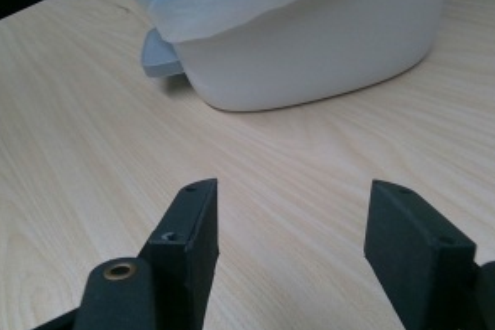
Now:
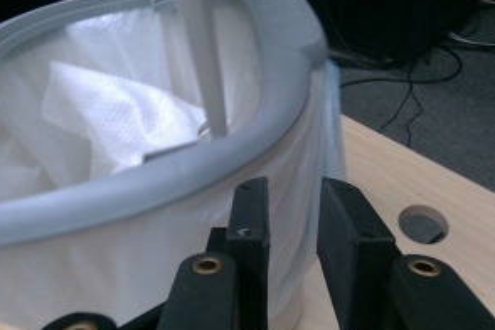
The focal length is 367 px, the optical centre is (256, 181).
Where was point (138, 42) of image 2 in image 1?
out of view
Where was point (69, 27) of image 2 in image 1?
out of view
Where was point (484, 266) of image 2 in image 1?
out of view
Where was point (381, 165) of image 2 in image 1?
out of view
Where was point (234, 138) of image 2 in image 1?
out of view
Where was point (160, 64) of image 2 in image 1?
out of view
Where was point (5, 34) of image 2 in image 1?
out of view
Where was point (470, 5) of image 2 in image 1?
out of view
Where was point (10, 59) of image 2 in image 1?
out of view
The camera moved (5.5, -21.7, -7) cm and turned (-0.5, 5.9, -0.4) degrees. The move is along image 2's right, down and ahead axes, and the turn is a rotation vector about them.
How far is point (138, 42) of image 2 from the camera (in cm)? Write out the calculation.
In image 1: out of view, so can't triangulate
Estimated depth ≈ 24.9 cm
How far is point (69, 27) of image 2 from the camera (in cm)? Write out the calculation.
In image 1: out of view, so can't triangulate
Estimated depth ≈ 24.1 cm
